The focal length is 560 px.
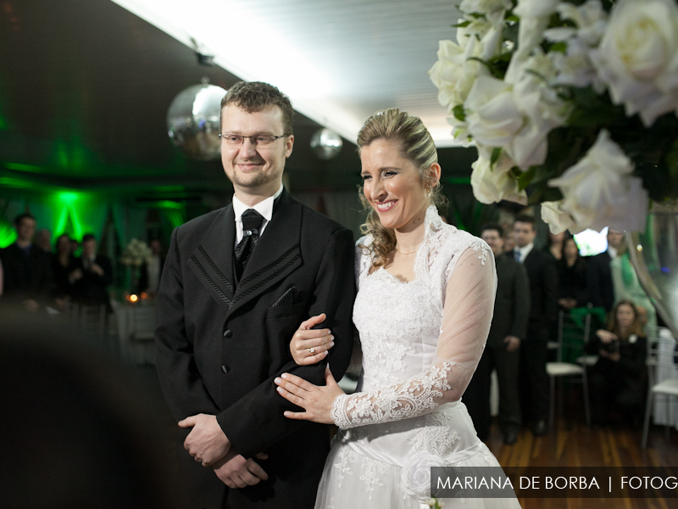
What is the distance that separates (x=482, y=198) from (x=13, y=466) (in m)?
0.63

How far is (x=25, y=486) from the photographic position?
19.8 inches

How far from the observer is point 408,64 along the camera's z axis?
5598 mm

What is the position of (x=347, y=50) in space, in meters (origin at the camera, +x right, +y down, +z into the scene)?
(0.08, -1.92, 5.26)

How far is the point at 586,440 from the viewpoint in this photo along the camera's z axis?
5.29 metres

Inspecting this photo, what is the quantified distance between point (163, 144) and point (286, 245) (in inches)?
340

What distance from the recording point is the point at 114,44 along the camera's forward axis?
4614 mm

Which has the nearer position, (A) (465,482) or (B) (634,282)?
(A) (465,482)

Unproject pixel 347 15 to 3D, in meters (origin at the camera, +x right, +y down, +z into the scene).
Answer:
(0.06, -1.85, 4.32)

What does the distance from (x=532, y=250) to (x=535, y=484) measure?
2.43 m

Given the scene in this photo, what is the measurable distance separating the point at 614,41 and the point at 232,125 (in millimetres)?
1130

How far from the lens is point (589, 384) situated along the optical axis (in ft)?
19.4

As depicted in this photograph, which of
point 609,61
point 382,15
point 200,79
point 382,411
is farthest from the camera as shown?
point 200,79

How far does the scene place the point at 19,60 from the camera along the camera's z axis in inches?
200

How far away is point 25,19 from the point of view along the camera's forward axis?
13.4ft

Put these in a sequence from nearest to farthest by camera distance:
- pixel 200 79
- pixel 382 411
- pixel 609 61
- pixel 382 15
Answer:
pixel 609 61, pixel 382 411, pixel 382 15, pixel 200 79

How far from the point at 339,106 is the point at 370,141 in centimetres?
629

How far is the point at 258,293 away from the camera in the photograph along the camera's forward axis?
1.45m

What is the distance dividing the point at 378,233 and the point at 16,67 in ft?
16.7

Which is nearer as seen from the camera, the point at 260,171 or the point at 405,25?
the point at 260,171

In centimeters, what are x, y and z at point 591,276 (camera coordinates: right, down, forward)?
(286, 26, 629)

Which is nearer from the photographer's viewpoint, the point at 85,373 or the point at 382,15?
the point at 85,373

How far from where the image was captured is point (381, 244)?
5.33ft
